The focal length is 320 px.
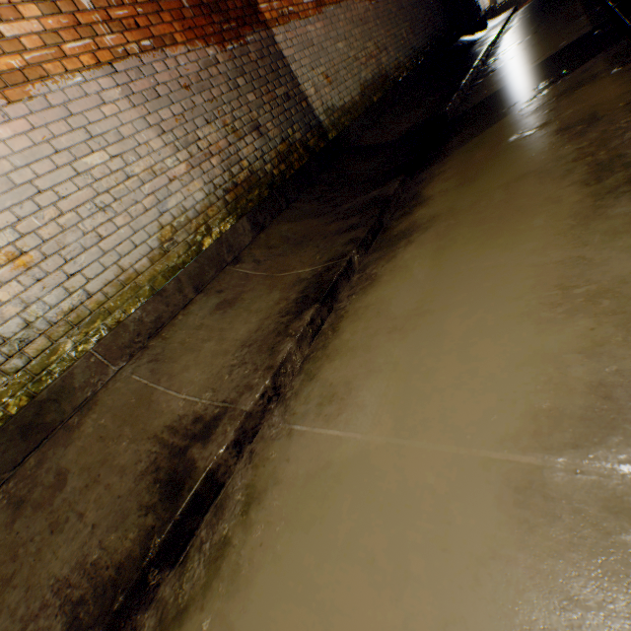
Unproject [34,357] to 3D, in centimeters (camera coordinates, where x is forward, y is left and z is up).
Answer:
(212, 189, -28)

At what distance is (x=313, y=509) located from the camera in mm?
1030

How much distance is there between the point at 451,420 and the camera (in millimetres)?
970

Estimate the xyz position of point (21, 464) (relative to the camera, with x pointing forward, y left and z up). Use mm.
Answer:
(1920, 1791, -909)

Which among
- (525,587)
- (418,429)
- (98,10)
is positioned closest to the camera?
(525,587)

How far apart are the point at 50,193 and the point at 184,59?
6.84ft

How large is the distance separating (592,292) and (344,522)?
3.45 feet

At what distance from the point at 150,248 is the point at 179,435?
1772 mm

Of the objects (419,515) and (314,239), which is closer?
(419,515)

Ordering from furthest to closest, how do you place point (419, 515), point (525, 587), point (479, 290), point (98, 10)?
point (98, 10), point (479, 290), point (419, 515), point (525, 587)

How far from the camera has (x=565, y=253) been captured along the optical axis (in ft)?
3.93

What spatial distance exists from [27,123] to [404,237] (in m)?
2.84

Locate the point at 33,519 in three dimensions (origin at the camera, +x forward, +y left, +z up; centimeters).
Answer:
(163, 146, -105)

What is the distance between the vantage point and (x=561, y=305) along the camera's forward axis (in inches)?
40.9

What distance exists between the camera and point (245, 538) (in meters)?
1.11

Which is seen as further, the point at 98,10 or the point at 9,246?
the point at 98,10

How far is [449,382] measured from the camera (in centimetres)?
108

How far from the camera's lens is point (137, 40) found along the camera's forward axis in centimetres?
294

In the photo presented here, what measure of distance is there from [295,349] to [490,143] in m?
2.39

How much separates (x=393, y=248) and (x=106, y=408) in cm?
219

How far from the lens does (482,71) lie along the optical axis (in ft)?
18.6

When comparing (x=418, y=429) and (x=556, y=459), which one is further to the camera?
(x=418, y=429)

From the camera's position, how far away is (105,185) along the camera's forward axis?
258 centimetres
